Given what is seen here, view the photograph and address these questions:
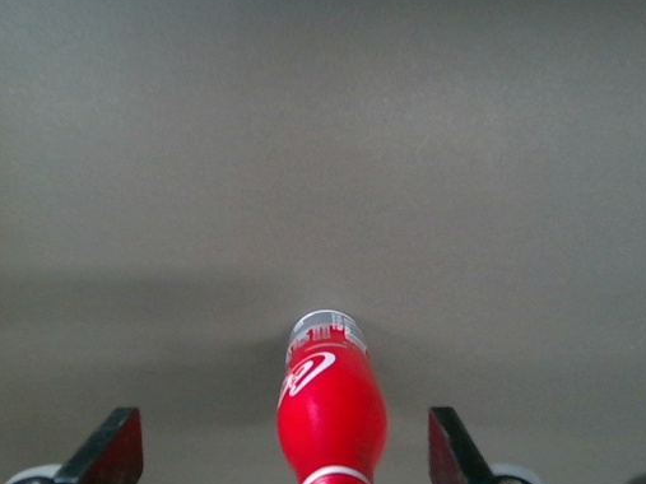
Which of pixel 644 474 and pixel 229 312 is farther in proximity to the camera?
pixel 644 474

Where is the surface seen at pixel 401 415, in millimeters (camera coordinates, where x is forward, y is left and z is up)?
(333, -54, -118)

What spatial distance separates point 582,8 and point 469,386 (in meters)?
0.25

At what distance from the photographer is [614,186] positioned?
0.32 metres

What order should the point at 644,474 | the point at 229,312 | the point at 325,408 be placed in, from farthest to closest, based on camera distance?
the point at 644,474, the point at 229,312, the point at 325,408

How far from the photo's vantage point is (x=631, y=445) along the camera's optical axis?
1.120ft

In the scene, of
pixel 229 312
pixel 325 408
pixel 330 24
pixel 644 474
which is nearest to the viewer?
pixel 325 408

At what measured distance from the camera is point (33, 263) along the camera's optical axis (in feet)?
1.02

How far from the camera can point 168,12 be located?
29.5cm

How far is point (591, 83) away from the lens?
309 mm

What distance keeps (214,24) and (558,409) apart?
1.108 ft

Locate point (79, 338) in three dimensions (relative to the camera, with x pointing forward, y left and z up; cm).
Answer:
(31.9, 16.2, -6.4)

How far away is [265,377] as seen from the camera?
327 millimetres

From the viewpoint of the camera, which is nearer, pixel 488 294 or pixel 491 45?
pixel 491 45

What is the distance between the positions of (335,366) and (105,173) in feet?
0.63

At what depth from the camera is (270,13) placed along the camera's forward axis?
0.976 feet

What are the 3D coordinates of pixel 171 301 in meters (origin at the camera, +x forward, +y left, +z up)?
(0.318, 0.099, -0.039)

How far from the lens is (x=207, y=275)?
1.039ft

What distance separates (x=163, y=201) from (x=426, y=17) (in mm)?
199

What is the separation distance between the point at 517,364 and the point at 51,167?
1.084 feet

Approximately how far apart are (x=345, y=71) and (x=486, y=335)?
0.634 ft

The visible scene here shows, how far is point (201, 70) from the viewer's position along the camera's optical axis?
300 millimetres
